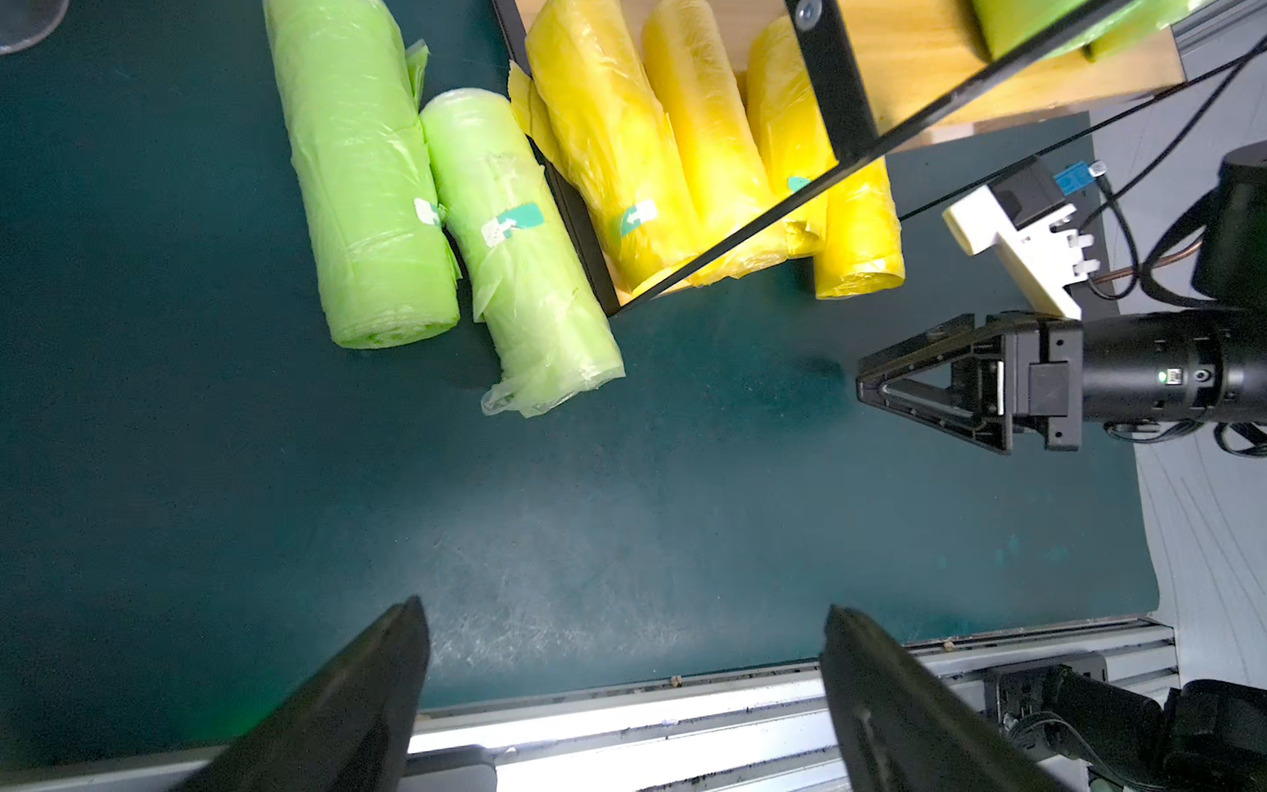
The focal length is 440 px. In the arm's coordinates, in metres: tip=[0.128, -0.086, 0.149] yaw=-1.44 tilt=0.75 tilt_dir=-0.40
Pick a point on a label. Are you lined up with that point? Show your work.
Label: at (521, 218)
Going straight down, the gripper lands at: (504, 531)
Gap right in the picture ≈ -0.007 m (measured parallel to the ground, though from here the point appears right of the landing spot)
Gap up in the picture ≈ 0.134 m
Picture right, in the arm's axes = (cos(yaw), sin(yaw)) = (cos(-1.44), sin(-1.44)) = (0.130, -0.991)
Picture up, in the arm's axes = (-sin(yaw), cos(yaw)) = (0.991, 0.130)
Move = gap right · picture right + gap up · picture up = -0.007 · (0.130, -0.991) + 0.134 · (0.991, 0.130) = (0.132, 0.024) m
New position = tip + move = (0.128, -0.086) + (0.132, 0.024) = (0.260, -0.062) m
Length of the move = √(0.132² + 0.024²) = 0.134 m
Lined up (within 0.02 m)? 0.134 ≥ 0.02, so no
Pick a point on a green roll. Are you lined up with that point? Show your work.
Green roll: at (534, 301)
Going straight down, the gripper lands at: (504, 531)
Gap right in the picture ≈ 0.001 m
Gap up in the picture ≈ 0.100 m
Picture right, in the arm's axes = (cos(yaw), sin(yaw)) = (cos(-1.44), sin(-1.44)) = (0.130, -0.991)
Picture up, in the arm's axes = (-sin(yaw), cos(yaw)) = (0.991, 0.130)
Move = gap right · picture right + gap up · picture up = 0.001 · (0.130, -0.991) + 0.100 · (0.991, 0.130) = (0.099, 0.012) m
New position = tip + move = (0.128, -0.086) + (0.099, 0.012) = (0.227, -0.074) m
Length of the move = √(0.099² + 0.012²) = 0.100 m
Lined up (within 0.02 m)? 0.100 ≥ 0.02, so no
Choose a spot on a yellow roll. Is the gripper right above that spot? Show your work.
Yellow roll: at (683, 51)
Going straight down, the gripper lands at: (504, 531)
Gap right in the picture ≈ 0.077 m
Gap up in the picture ≈ 0.240 m
Picture right, in the arm's axes = (cos(yaw), sin(yaw)) = (cos(-1.44), sin(-1.44)) = (0.130, -0.991)
Picture up, in the arm's axes = (-sin(yaw), cos(yaw)) = (0.991, 0.130)
Move = gap right · picture right + gap up · picture up = 0.077 · (0.130, -0.991) + 0.240 · (0.991, 0.130) = (0.248, -0.045) m
New position = tip + move = (0.128, -0.086) + (0.248, -0.045) = (0.376, -0.131) m
Length of the move = √(0.248² + (-0.045)²) = 0.252 m
Lined up (within 0.02 m)? 0.252 ≥ 0.02, so no
